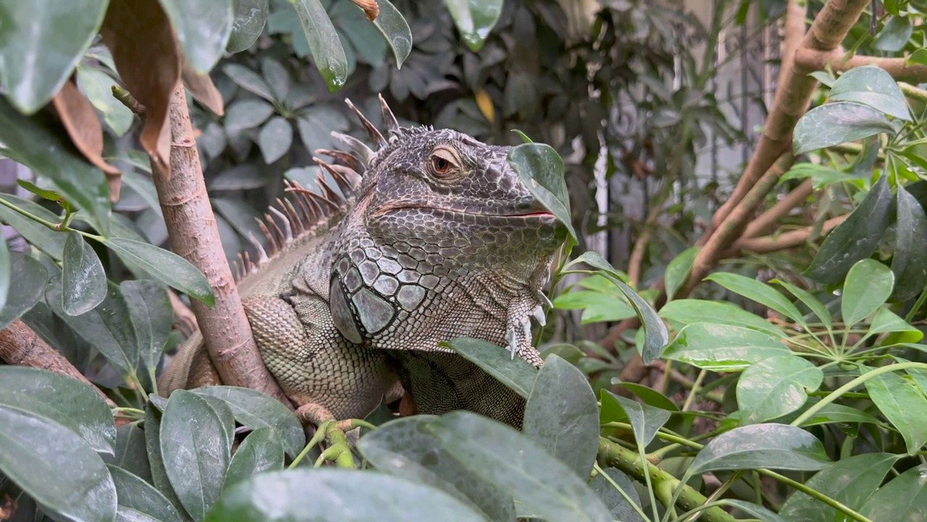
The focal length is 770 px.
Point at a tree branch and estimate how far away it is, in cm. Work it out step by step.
Pixel: (207, 257)
Edge pixels: (179, 82), (245, 386)
Size in the image = sqrt((245 - 179)^2 + (386 - 82)^2) = 311 px
Physical size: about 14.0 cm
Distance = focal length * physical size / size in the image = 770 * 14.0 / 311 = 34.7 cm
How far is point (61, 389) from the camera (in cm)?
25.9
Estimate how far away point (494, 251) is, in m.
0.384
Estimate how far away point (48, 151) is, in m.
0.201
